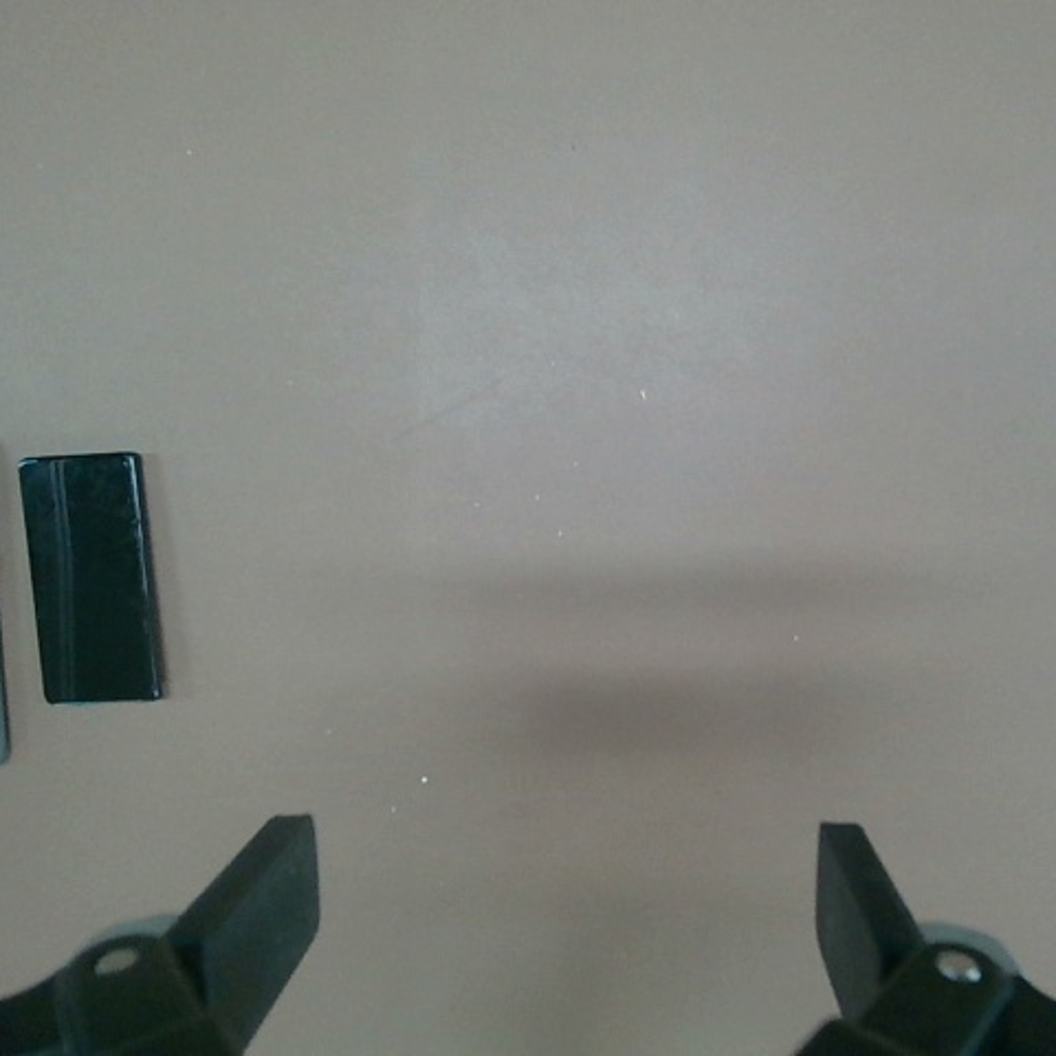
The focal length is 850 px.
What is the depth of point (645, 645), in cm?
54.1
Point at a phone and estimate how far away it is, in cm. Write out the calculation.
Pixel: (82, 500)
Opposite edges: (79, 455), (105, 700)
Apparent size = sqrt((105 - 79)**2 + (700 - 455)**2) = 246 px
Real size ~ 15.6 cm
Distance = focal length * real size / apparent size = 850 * 15.6 / 246 = 53.9 cm
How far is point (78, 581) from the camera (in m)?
0.530
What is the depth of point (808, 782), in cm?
55.3
